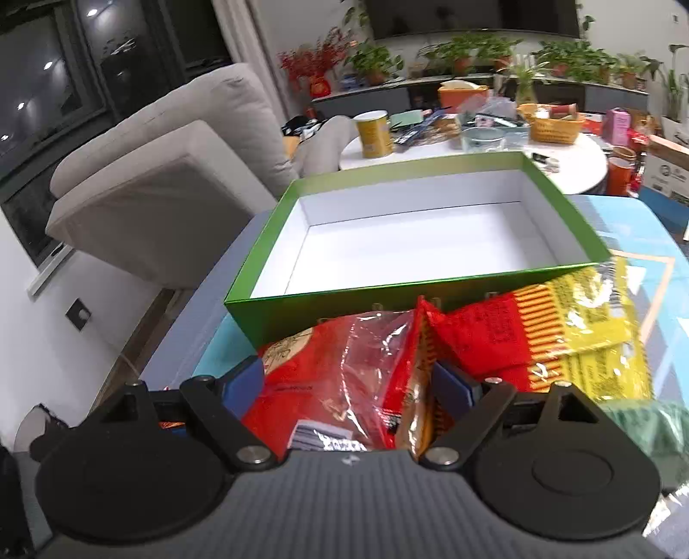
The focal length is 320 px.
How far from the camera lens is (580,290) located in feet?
0.450

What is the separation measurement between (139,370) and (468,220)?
1213 millimetres

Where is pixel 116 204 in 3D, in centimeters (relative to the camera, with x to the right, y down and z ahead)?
(-39.8, -14.1, 43.2)

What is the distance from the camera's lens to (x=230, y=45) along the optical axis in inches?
62.10

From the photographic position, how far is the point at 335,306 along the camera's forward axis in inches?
8.09

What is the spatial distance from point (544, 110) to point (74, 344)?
165.7 centimetres

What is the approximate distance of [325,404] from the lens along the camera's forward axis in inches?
4.89

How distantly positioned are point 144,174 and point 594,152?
3.240 feet

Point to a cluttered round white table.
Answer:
(474, 151)

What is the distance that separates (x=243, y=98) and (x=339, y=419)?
0.496m

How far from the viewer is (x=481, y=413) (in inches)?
2.87

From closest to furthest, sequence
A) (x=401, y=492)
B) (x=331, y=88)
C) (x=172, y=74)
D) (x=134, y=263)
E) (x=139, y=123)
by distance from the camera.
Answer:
(x=401, y=492) < (x=139, y=123) < (x=134, y=263) < (x=172, y=74) < (x=331, y=88)

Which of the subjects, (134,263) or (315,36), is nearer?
(134,263)

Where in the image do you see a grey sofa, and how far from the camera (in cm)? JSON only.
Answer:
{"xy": [172, 181], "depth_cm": 39.7}

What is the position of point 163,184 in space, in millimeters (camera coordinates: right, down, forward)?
(-272, -150, 402)

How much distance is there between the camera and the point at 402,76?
1892 mm

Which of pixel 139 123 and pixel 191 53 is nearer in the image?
pixel 139 123

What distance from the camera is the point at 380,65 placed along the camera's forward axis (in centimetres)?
178.3

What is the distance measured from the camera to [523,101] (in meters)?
0.821
